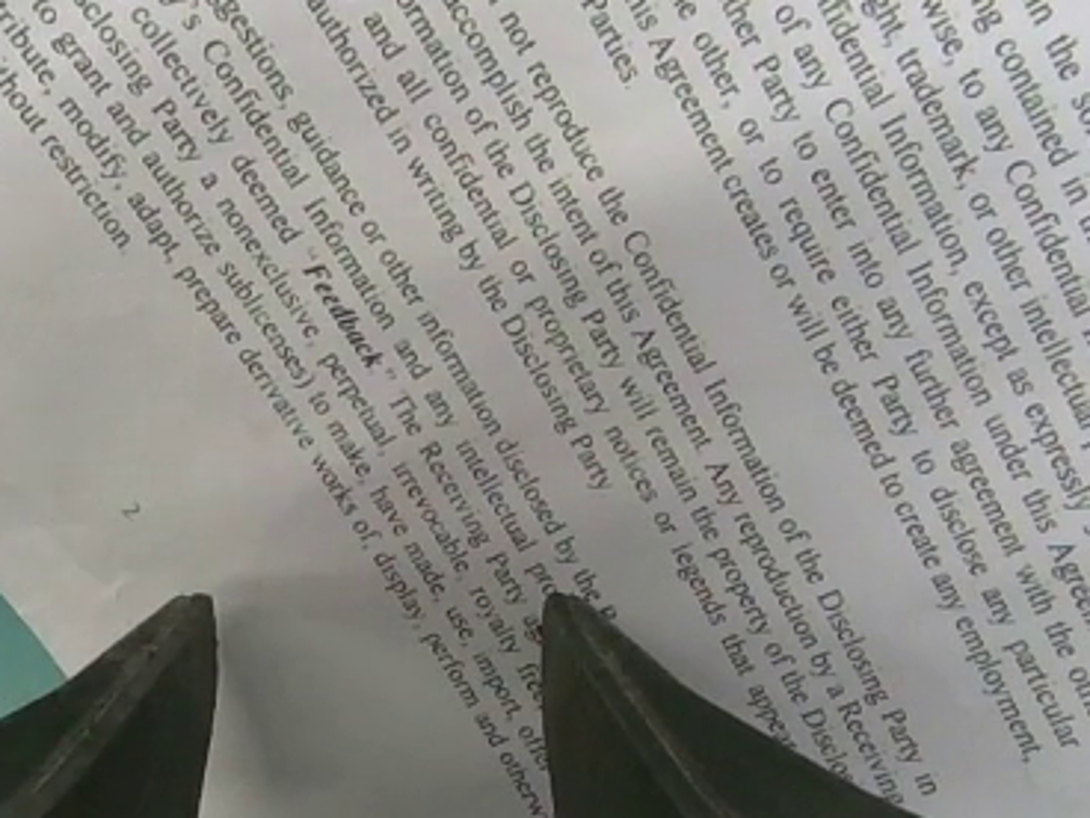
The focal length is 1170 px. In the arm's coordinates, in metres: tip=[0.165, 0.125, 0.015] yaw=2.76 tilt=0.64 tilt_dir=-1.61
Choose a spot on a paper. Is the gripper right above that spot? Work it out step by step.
Paper: pixel (730, 197)
Going straight down, the gripper lands at: (386, 608)
Error right in the picture ≈ 0.040 m
Error up in the picture ≈ 0.053 m
Picture right, in the arm's axes = (cos(yaw), sin(yaw)) = (cos(2.76), sin(2.76)) = (-0.928, 0.372)
Picture up, in the arm's axes = (-sin(yaw), cos(yaw)) = (-0.372, -0.928)
Move = error right × picture right + error up × picture up = 0.040 × (-0.928, 0.372) + 0.053 × (-0.372, -0.928) = (-0.057, -0.034) m
Target = tip + move = (0.165, 0.125) + (-0.057, -0.034) = (0.108, 0.091) m
Distance to move = √((-0.057)² + (-0.034)²) = 0.066 m
Lined up (within 0.02 m)? 0.066 ≥ 0.02, so no
